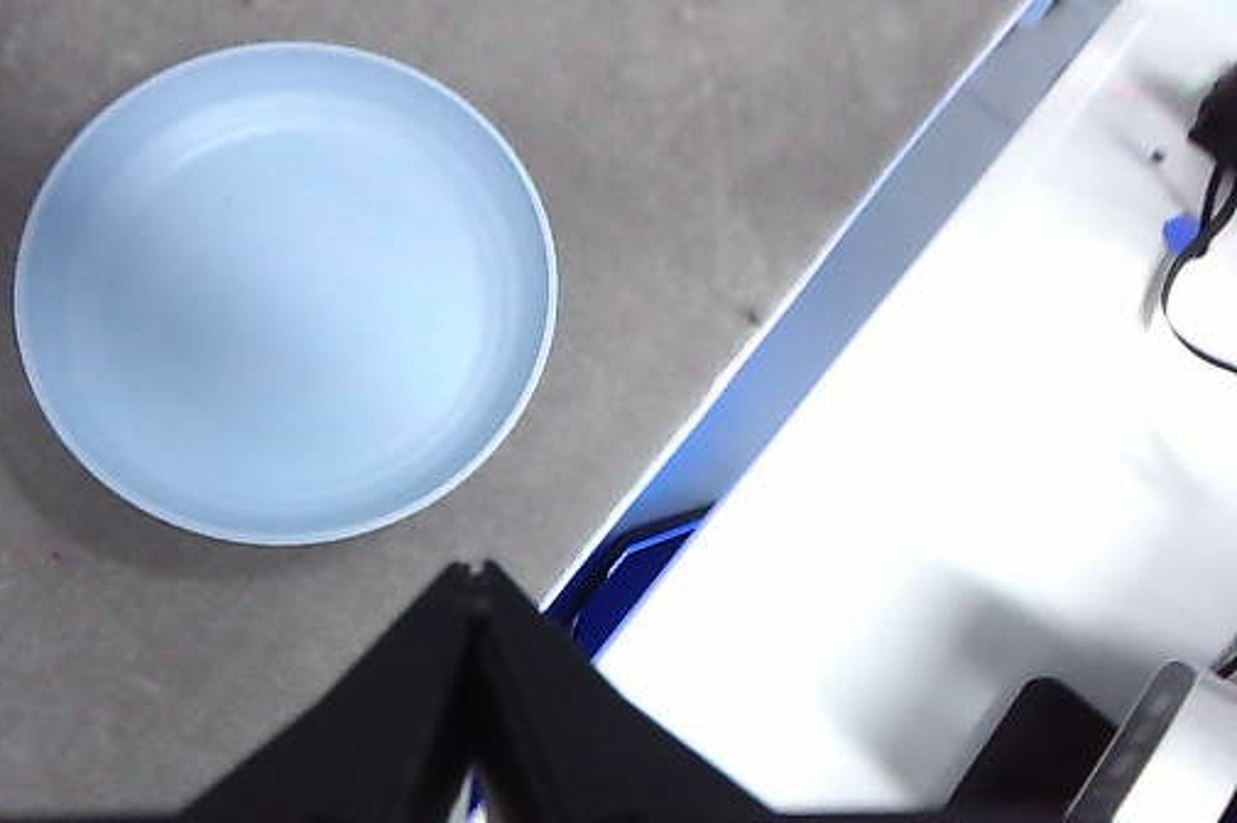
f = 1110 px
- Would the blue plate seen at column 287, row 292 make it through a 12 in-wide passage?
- yes
